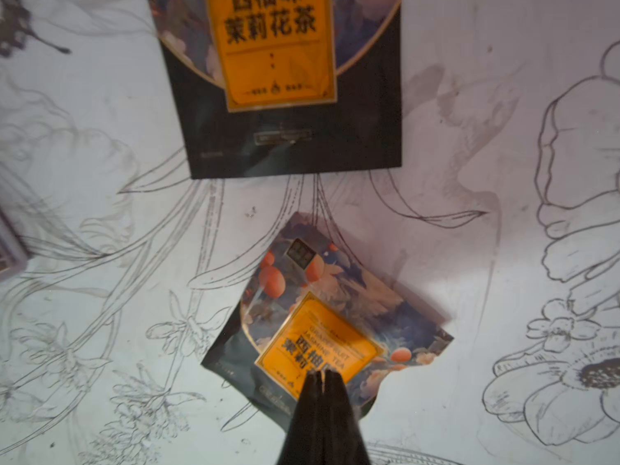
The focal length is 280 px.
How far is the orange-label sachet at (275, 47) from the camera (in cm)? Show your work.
Real size ~ 3.7 cm
Opposite edges: (217, 51), (333, 44)
Size in the image = sqrt((333 - 217)**2 + (51 - 44)**2) = 116 px
Depth = focal length * real size / size in the image = 280 * 3.7 / 116 = 8.9 cm
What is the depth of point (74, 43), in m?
0.10
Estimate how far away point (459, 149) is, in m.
0.10
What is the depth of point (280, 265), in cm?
11.1
